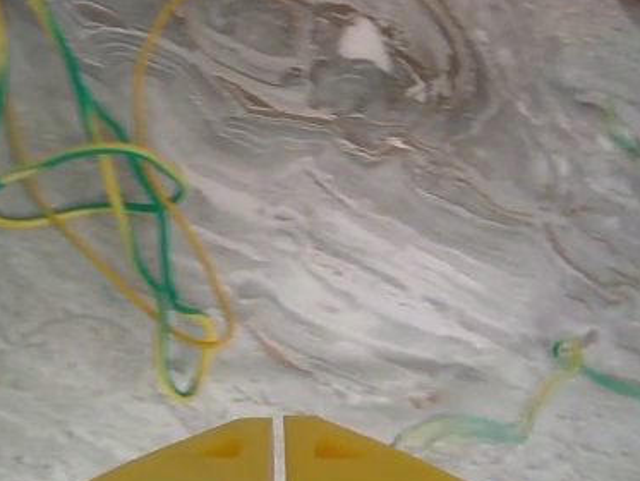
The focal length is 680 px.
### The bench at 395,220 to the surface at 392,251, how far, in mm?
11 mm.

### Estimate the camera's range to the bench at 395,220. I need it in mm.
241 mm.

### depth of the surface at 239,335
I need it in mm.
207 mm.

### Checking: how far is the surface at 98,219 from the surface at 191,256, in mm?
30 mm.

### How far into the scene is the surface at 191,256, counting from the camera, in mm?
201 mm.

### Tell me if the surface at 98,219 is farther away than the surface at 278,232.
No.

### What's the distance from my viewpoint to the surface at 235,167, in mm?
211 mm.

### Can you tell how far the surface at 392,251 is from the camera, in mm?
239 mm.

